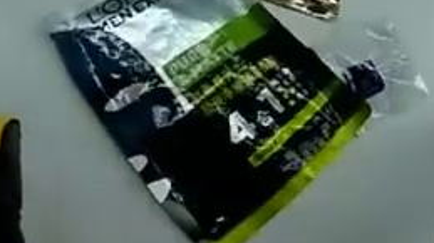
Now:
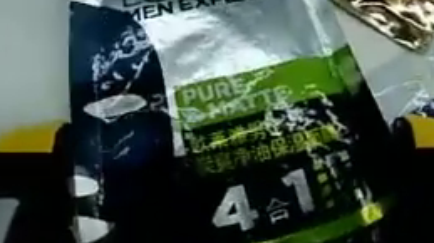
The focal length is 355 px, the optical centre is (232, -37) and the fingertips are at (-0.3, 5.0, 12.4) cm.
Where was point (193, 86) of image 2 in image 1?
[173, 61]
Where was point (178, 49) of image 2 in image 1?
[150, 40]
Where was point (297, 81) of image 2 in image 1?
[238, 35]
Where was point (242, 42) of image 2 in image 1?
[190, 21]
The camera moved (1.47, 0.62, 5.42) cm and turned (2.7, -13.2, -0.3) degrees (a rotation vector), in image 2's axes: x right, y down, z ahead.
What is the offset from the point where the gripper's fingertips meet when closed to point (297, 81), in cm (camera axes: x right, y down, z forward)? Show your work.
Same point in image 1: (238, 35)
Lens distortion: too large to triangulate
Depth ~ 13.1 cm
Right of the camera ~ 2.5 cm
Down from the camera ~ 4.6 cm
From the fingertips = (right, down, depth) - fingertips = (2.5, 4.6, 13.1) - (-0.3, 5.0, 12.4) = (2.8, -0.4, 0.7) cm
Between the fingers? maybe
